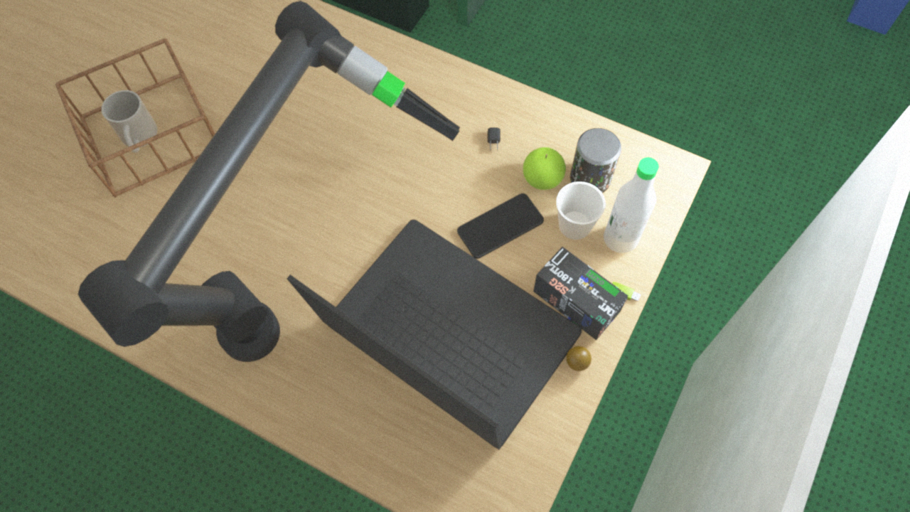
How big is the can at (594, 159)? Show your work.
Actual size ≈ 9.5 cm
Edges: (587, 183), (604, 129)
Size in pixels = √((604 - 587)² + (183 - 129)²) = 57 px
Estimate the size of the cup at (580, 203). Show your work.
Actual size ≈ 9.3 cm
Edges: (561, 231), (593, 186)
Size in pixels = √((593 - 561)² + (231 - 186)²) = 55 px
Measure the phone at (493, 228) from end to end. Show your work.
Actual size ≈ 14.2 cm
Edges: (465, 244), (535, 206)
Size in pixels = √((535 - 465)² + (244 - 206)²) = 80 px
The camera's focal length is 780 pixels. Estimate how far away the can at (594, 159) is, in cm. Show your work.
Depth = focal length × actual size / size in pixels = 780 × 9.5 / 57 = 130.0 cm
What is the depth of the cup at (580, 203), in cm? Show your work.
Depth = focal length × actual size / size in pixels = 780 × 9.3 / 55 = 131.9 cm
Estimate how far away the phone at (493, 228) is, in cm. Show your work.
Depth = focal length × actual size / size in pixels = 780 × 14.2 / 80 = 138.4 cm
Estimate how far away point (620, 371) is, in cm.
218.5
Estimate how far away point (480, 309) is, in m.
1.282
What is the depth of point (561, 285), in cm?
123.5
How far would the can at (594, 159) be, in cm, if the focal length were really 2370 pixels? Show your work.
Depth = focal length × actual size / size in pixels = 2370 × 9.5 / 57 = 395.0 cm
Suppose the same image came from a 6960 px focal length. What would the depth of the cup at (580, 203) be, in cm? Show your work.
Depth = focal length × actual size / size in pixels = 6960 × 9.3 / 55 = 1176.9 cm
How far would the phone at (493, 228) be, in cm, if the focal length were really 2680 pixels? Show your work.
Depth = focal length × actual size / size in pixels = 2680 × 14.2 / 80 = 475.7 cm
